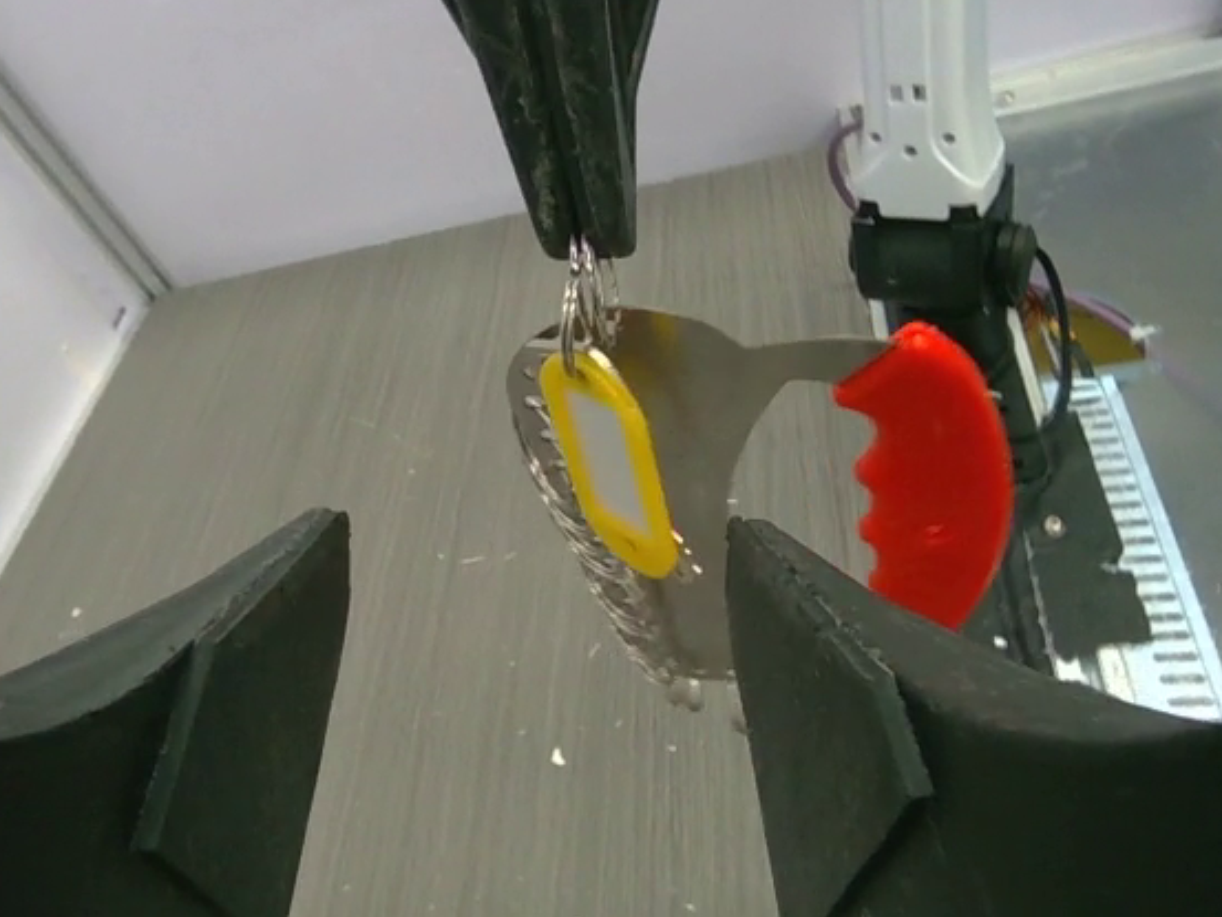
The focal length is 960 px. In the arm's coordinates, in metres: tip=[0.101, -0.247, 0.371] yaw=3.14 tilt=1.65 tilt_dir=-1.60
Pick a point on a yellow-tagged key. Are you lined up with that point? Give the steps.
Yellow-tagged key: pixel (599, 420)
Spot straight below the gripper: below the image
Gap right in the image ≈ 0.014 m
Gap up in the image ≈ 0.012 m
Image right, in the arm's axes = (cos(yaw), sin(yaw)) = (cos(3.14), sin(3.14)) = (-1.000, 0.002)
Image up, in the arm's axes = (-sin(yaw), cos(yaw)) = (-0.002, -1.000)
Move = gap right * image right + gap up * image up = 0.014 * (-1.000, 0.002) + 0.012 * (-0.002, -1.000) = (-0.014, -0.012) m
Goal = tip + move = (0.101, -0.247) + (-0.014, -0.012) = (0.087, -0.259) m
Distance to move = sqrt((-0.014)^2 + (-0.012)^2) = 0.018 m
Lined up (within 0.02 m)? 0.018 < 0.02, so yes
